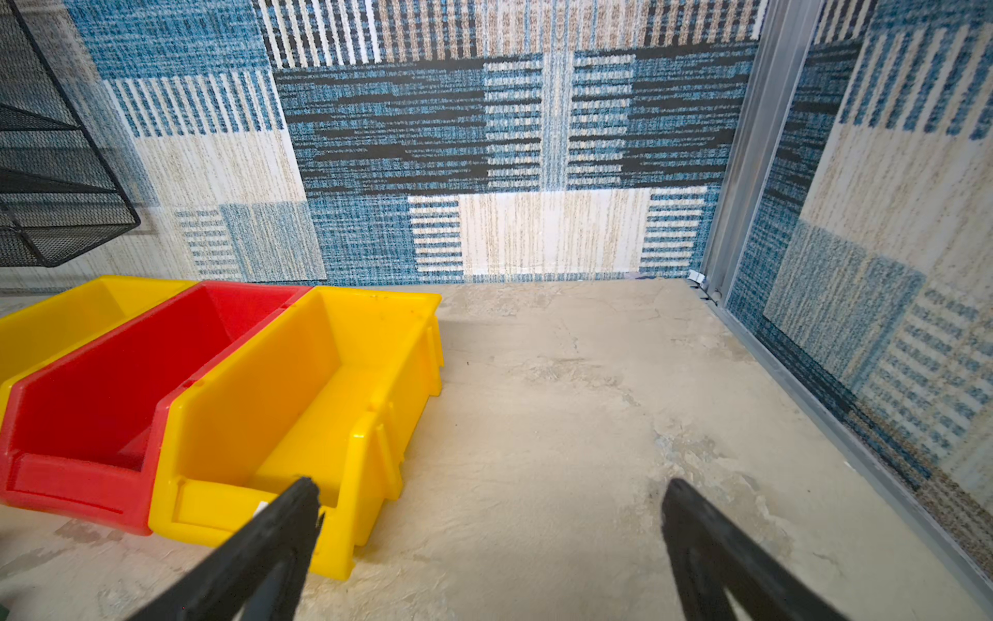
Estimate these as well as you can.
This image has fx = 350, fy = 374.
Which is closer to your fingertips, the red bin located at (84, 421) or the yellow bin located at (312, 404)? Answer in JSON.
=> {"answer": "yellow bin"}
